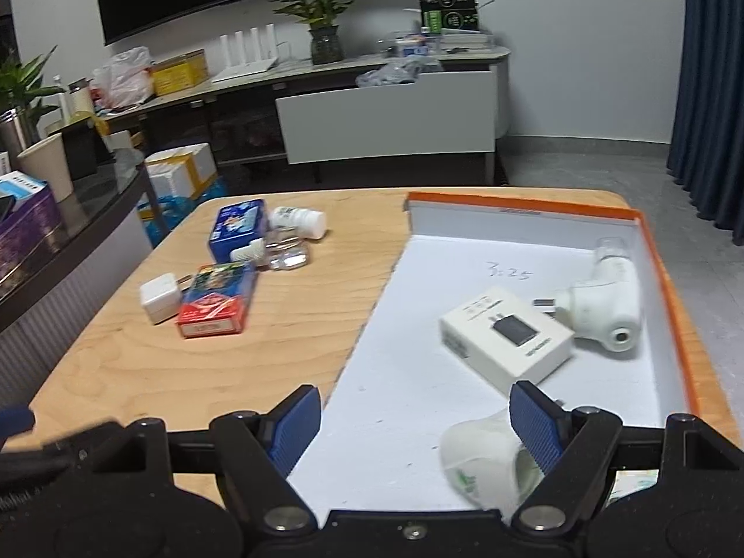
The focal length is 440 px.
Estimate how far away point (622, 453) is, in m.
0.084
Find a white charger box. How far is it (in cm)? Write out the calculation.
Location: (498, 334)
Edges: (465, 302), (550, 373)
Apparent span = √((550 - 465)² + (373 - 302)²) = 111 px
Physical span ≈ 7.8 cm
Distance from the camera = focal length · physical span / apparent span = 440 · 7.8 / 111 = 30.9 cm
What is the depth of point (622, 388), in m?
0.273
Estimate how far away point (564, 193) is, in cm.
50.6
